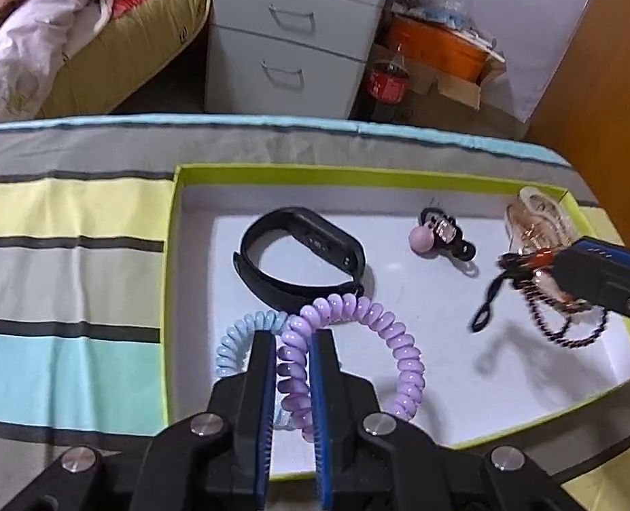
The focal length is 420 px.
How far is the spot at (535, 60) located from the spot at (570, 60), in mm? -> 145 millimeters
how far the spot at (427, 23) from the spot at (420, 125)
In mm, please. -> 315 millimeters
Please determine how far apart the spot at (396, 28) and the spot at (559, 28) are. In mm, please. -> 599 millimeters
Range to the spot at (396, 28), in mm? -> 991 millimeters
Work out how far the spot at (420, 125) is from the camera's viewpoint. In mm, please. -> 1202 millimeters
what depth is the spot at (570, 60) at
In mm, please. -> 1029 millimeters
